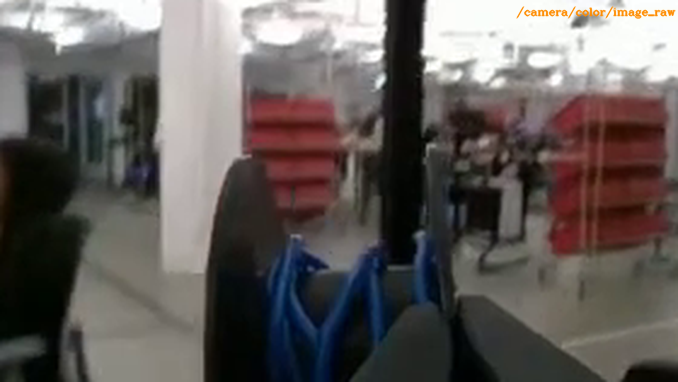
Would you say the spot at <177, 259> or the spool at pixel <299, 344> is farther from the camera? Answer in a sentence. Of the spot at <177, 259> and the spool at pixel <299, 344>, the one sitting further away is the spot at <177, 259>.
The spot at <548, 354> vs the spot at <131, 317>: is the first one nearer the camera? yes
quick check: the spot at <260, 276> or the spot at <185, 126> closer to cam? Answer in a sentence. Comparing the spot at <260, 276> and the spot at <185, 126>, the smaller distance from the camera belongs to the spot at <260, 276>.
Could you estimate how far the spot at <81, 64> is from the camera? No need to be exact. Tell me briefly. The depth of the spot at <81, 64> is 5.5 metres.
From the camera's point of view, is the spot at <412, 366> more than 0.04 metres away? yes
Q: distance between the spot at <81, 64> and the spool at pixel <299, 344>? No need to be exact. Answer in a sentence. The distance from the spot at <81, 64> to the spool at pixel <299, 344> is 5.8 metres.
